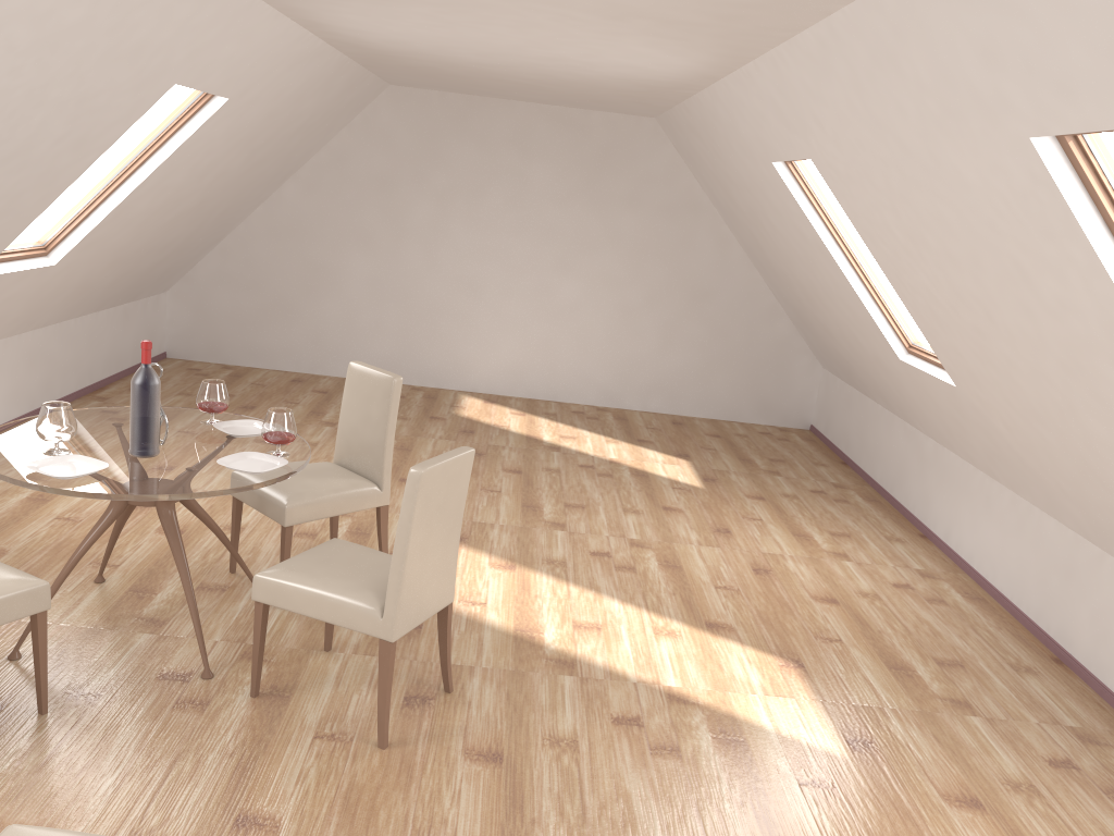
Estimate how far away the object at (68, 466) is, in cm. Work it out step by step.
Edge pixels: (30, 469), (107, 463)
Real size ~ 27.1 cm
Apparent size = sqrt((107 - 30)**2 + (469 - 463)**2) = 77 px
Focal length ~ 960 px
Distance = focal length * real size / apparent size = 960 * 27.1 / 77 = 337.9 cm
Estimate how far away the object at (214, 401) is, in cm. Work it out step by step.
Edge pixels: (211, 378), (211, 424)
Real size ~ 19.8 cm
Apparent size = 424 - 378 = 46 px
Distance = focal length * real size / apparent size = 960 * 19.8 / 46 = 413.2 cm
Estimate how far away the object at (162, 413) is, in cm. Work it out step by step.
Edge pixels: (153, 361), (163, 444)
Real size ~ 32.2 cm
Apparent size = sqrt((163 - 153)**2 + (444 - 361)**2) = 84 px
Distance = focal length * real size / apparent size = 960 * 32.2 / 84 = 368.0 cm
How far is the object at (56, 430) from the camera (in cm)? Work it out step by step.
Edge pixels: (56, 400), (56, 455)
Real size ~ 20.2 cm
Apparent size = 455 - 400 = 55 px
Distance = focal length * real size / apparent size = 960 * 20.2 / 55 = 352.6 cm
